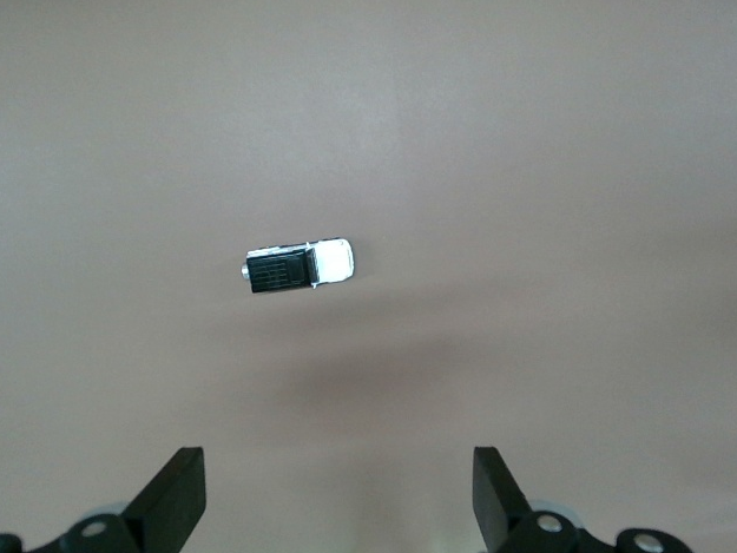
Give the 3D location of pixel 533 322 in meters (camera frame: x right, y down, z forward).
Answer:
(0.216, 0.060, 0.597)

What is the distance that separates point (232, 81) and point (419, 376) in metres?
0.43

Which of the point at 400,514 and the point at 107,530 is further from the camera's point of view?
the point at 400,514

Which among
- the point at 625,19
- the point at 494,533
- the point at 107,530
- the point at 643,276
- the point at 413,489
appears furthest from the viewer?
the point at 413,489

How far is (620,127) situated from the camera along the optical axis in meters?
0.56

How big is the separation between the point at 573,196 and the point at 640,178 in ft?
0.28

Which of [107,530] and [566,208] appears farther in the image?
[566,208]

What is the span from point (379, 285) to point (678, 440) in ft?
1.56

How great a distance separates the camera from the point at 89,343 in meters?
0.59

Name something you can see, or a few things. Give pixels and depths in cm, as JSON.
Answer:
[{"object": "jeep", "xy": [298, 267], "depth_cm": 54.0}]

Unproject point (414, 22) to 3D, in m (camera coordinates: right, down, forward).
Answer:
(0.053, -0.294, 0.531)

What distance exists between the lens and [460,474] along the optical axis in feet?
2.08

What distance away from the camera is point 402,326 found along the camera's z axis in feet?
1.95

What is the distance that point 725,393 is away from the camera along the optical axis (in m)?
0.62

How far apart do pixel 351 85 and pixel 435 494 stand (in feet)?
1.82

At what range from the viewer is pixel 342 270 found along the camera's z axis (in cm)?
55.7

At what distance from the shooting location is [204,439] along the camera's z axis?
24.34 inches

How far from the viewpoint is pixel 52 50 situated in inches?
20.86
